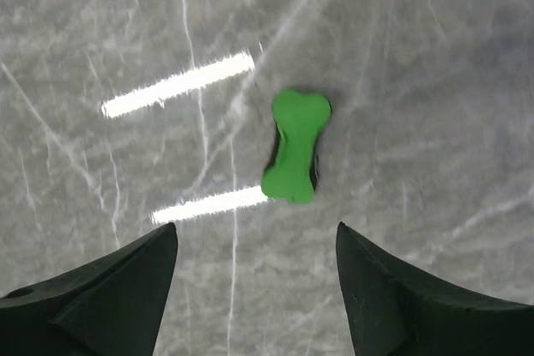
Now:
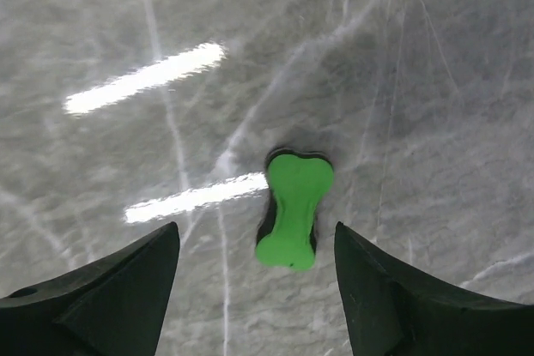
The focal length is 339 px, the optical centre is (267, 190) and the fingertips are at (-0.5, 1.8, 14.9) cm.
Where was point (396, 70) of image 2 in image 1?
[388, 18]
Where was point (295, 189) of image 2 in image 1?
[297, 123]
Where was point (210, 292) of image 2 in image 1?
[221, 232]
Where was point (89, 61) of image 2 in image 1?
[129, 12]
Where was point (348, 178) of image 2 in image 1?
[346, 120]
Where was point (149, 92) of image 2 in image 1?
[176, 39]
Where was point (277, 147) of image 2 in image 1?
[283, 89]
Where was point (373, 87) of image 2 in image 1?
[368, 33]
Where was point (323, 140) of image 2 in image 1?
[324, 83]
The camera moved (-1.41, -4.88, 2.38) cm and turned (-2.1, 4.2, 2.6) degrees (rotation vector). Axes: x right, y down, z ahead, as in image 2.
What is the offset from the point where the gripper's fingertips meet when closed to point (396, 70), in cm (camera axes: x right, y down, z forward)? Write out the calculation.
Same point in image 1: (388, 18)
Lens distortion: small
Without the rotation = (388, 18) rotated by (2.1, -4.2, -2.6) degrees = (355, 1)
Disparity in y = 1 − 70 = -69 px
Pixels from centre = 1 − 190 = -189 px
Depth = (focal length × move down − pixels from centre × move ahead) ÷ disparity = (339 × (-4.88) − (-189) × 2.38) ÷ (-69) = (-1654.32 − (-449.82)) ÷ (-69) = -1204.5 ÷ (-69) = 17.5 cm
Right of the camera = (x − centre x) × depth ÷ focal length = (396 − 267) × 17.5 ÷ 339 = 6.7 cm
Down from the camera = (y − centre y) × depth ÷ focal length = (70 − 190) × 17.5 ÷ 339 = -6.2 cm
Offset = (right, down, depth) − fingertips = (6.7, -6.2, 17.5) − (-0.5, 1.8, 14.9) = (7.2, -8.0, 2.6) cm
Would the fingertips close on that exact spot? no
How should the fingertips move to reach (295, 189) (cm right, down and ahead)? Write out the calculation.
Same point in image 1: (297, 123)
Lens distortion: small
Without the rotation = (297, 123) rotated by (2.1, -4.2, -2.6) degrees = (269, 110)
Disparity in y = 110 − 189 = -79 px
Pixels from centre = 110 − 190 = -80 px
Depth = (focal length × move down − pixels from centre × move ahead) ÷ disparity = (339 × (-4.88) − (-80) × 2.38) ÷ (-79) = (-1654.32 − (-190.4)) ÷ (-79) = -1463.92 ÷ (-79) = 18.5 cm
Right of the camera = (x − centre x) × depth ÷ focal length = (295 − 267) × 18.5 ÷ 339 = 1.5 cm
Down from the camera = (y − centre y) × depth ÷ focal length = (189 − 190) × 18.5 ÷ 339 = -0.1 cm
Offset = (right, down, depth) − fingertips = (1.5, -0.1, 18.5) − (-0.5, 1.8, 14.9) = (2.0, -1.9, 3.6) cm
Would the fingertips close on that exact spot? no
